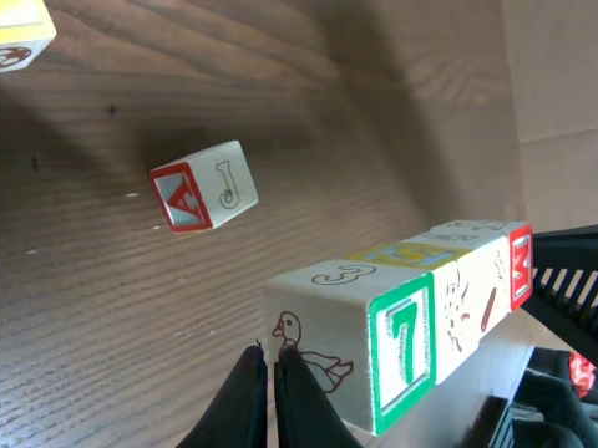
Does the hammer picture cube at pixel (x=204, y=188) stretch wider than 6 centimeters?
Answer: No.
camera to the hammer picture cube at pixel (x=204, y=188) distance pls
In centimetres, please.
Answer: 16.1 centimeters.
